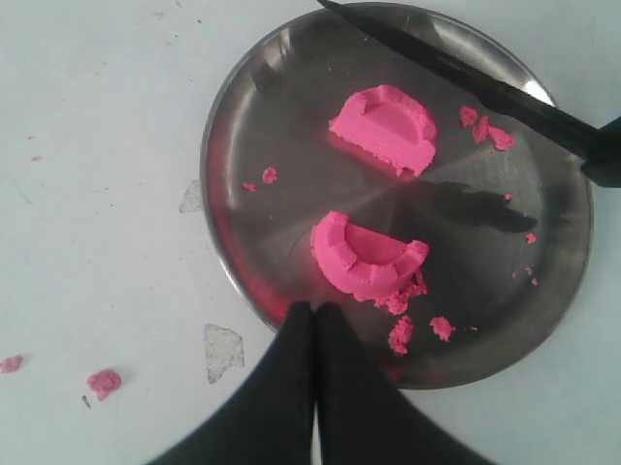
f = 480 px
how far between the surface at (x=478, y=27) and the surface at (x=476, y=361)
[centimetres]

26.2 cm

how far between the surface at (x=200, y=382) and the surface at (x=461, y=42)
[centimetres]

29.5 cm

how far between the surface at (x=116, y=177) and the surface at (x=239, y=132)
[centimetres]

8.0 cm

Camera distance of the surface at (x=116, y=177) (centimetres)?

29.2 cm

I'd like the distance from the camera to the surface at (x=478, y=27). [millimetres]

390 mm

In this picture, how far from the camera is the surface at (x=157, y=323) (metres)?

0.271 m

